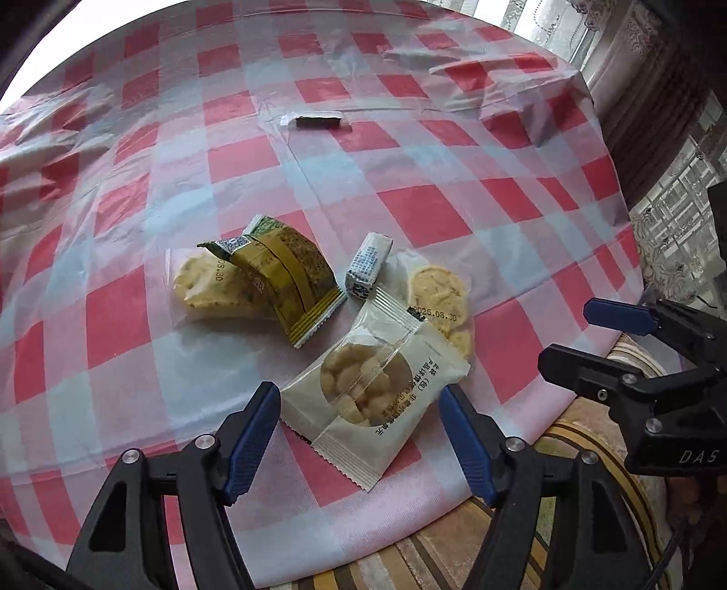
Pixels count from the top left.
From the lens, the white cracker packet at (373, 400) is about 11.9 centimetres away.
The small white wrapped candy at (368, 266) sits 14.1 centimetres from the camera.
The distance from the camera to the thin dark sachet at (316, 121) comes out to 21.8 centimetres.
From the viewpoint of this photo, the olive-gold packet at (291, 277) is 11.8 centimetres away.
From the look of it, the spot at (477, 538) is 8.8 centimetres from the camera.
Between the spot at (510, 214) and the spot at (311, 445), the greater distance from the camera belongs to the spot at (510, 214).
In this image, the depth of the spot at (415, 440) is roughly 12.8 centimetres.
